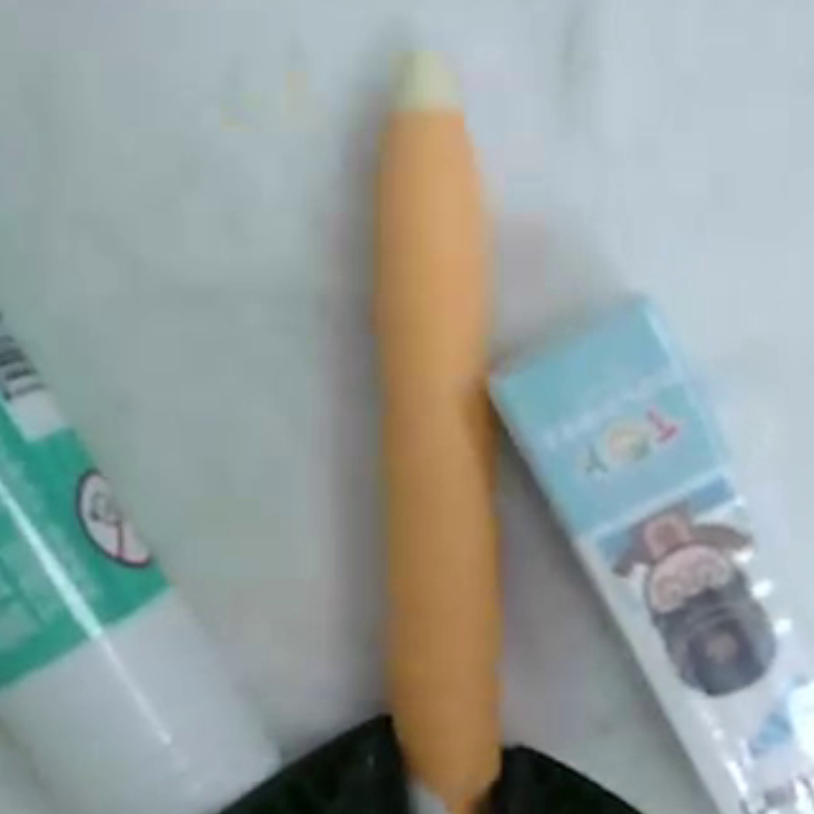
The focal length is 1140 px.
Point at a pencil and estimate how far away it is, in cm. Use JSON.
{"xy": [427, 211], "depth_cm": 11.4}
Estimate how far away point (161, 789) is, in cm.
12.1
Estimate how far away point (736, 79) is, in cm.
11.3
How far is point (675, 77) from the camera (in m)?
0.113
